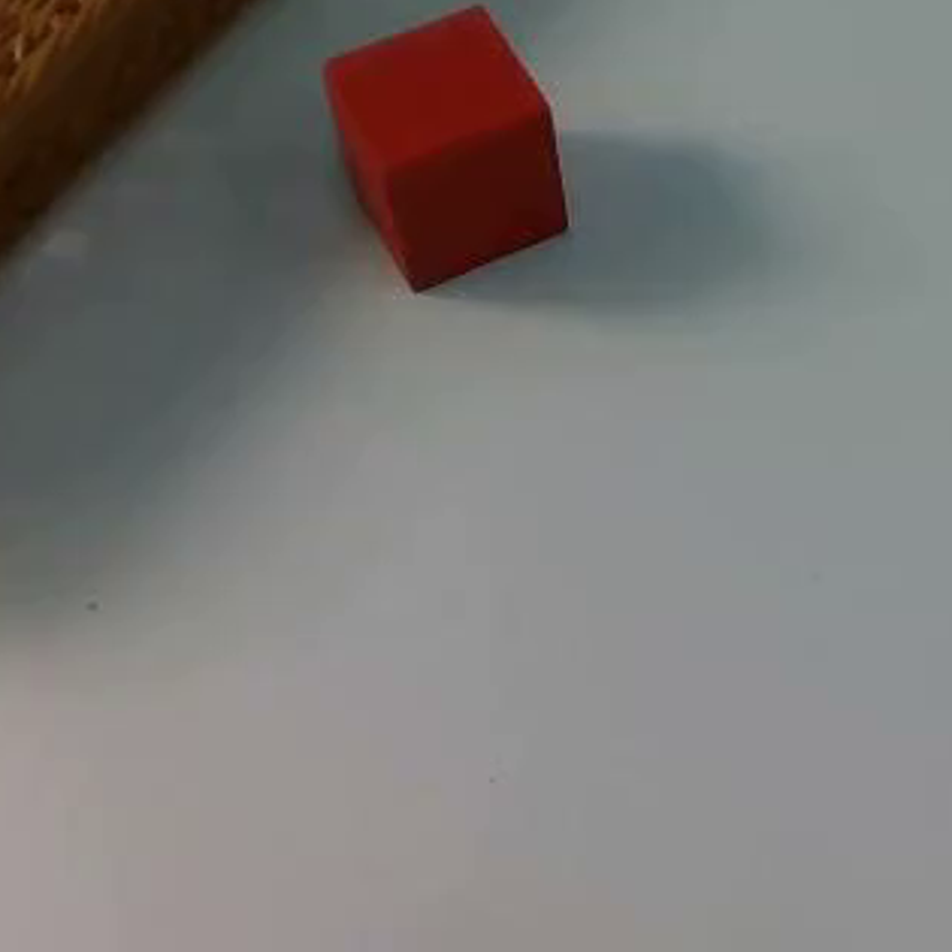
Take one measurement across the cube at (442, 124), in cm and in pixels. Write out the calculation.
Real size ~ 6.7 cm
Endpoints: (405, 32), (496, 259)
Size in the image = sqrt((496 - 405)**2 + (259 - 32)**2) = 245 px
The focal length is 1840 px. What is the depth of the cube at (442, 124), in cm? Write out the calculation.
Depth = focal length * real size / size in the image = 1840 * 6.7 / 245 = 50.3 cm
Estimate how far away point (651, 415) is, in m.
0.480
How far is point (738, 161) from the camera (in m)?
0.540
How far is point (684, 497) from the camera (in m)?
0.462
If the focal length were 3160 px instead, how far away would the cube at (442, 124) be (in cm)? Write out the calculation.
Depth = focal length * real size / size in the image = 3160 * 6.7 / 245 = 86.4 cm
